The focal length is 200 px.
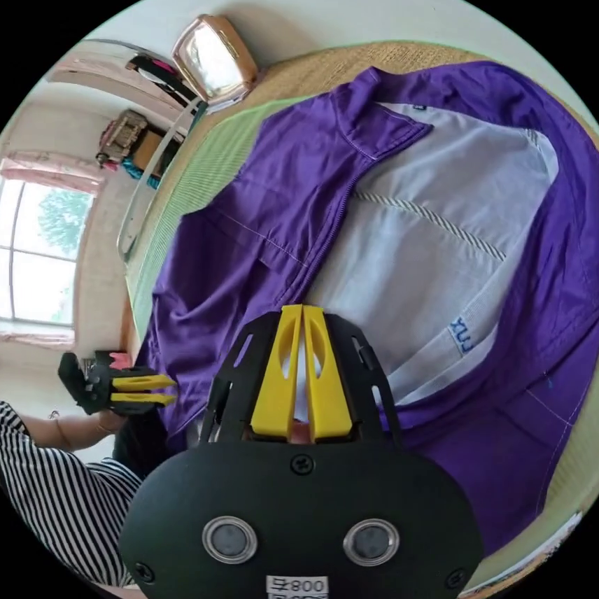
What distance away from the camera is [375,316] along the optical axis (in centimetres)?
12.6

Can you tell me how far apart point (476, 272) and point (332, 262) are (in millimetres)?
106

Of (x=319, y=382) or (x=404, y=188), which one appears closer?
(x=319, y=382)

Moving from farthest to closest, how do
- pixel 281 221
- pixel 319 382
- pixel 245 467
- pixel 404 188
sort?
pixel 281 221 > pixel 404 188 > pixel 319 382 > pixel 245 467

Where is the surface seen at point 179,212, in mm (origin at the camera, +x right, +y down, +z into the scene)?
(-276, -204, 381)

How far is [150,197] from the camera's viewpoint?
66.89 inches

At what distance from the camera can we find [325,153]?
0.550 feet

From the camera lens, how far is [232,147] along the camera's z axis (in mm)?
298

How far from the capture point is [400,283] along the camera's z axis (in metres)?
0.122

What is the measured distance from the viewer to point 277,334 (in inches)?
3.74

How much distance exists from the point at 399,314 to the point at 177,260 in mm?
265

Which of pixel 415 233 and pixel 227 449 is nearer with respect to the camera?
pixel 227 449

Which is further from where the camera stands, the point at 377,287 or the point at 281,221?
the point at 281,221

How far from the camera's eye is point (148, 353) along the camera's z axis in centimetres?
31.2

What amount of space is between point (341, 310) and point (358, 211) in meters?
0.081

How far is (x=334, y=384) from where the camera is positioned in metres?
0.071

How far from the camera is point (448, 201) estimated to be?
0.109 metres

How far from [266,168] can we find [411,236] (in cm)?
19.4

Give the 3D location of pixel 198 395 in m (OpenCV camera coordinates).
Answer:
(-0.126, 0.115, 0.204)

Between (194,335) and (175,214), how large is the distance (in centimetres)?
34.9

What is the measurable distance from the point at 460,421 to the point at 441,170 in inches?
7.20

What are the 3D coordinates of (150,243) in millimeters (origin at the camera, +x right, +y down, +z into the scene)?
(-452, -175, 483)

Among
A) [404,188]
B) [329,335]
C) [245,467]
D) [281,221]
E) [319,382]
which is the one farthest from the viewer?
[281,221]
